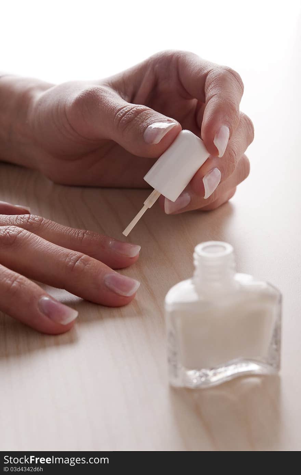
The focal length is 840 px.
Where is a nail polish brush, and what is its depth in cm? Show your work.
Location: (173, 171)
Edge pixels: (124, 234), (198, 137)
Span in the image = √((198 - 124)² + (234 - 137)²) = 122 px
Actual span ≈ 5.1 cm
Depth = focal length × actual span / span in the image = 840 × 5.1 / 122 = 35.1 cm
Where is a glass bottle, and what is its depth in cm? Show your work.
Location: (220, 322)
Edge pixels: (218, 383), (226, 243)
Span in the image = √((226 - 218)² + (383 - 243)²) = 140 px
Actual span ≈ 4.8 cm
Depth = focal length × actual span / span in the image = 840 × 4.8 / 140 = 28.8 cm
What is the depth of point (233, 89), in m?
0.411
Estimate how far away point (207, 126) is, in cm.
37.8
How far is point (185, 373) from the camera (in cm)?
29.6
